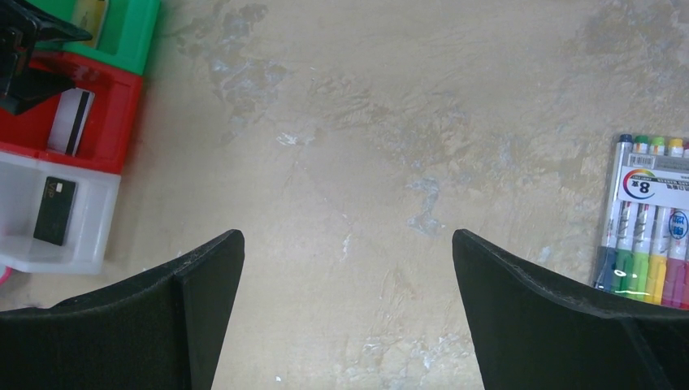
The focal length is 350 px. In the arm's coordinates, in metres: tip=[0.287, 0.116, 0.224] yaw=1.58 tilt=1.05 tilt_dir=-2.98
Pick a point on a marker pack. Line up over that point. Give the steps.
Marker pack: pixel (642, 260)
Going straight down, the gripper lands at: (405, 242)
Offset right in the picture ≈ 0.199 m
Offset up in the picture ≈ -0.017 m
Picture right, in the arm's axes = (cos(yaw), sin(yaw)) = (cos(1.58), sin(1.58)) = (-0.009, 1.000)
Picture up, in the arm's axes = (-sin(yaw), cos(yaw)) = (-1.000, -0.009)
Move = offset right · picture right + offset up · picture up = 0.199 · (-0.009, 1.000) + (-0.017) · (-1.000, -0.009) = (0.015, 0.199) m
Target = tip + move = (0.287, 0.116) + (0.015, 0.199) = (0.302, 0.315) m
Distance to move = √(0.015² + 0.199²) = 0.200 m
Lined up before the move (within 0.02 m)? 0.200 ≥ 0.02, so no
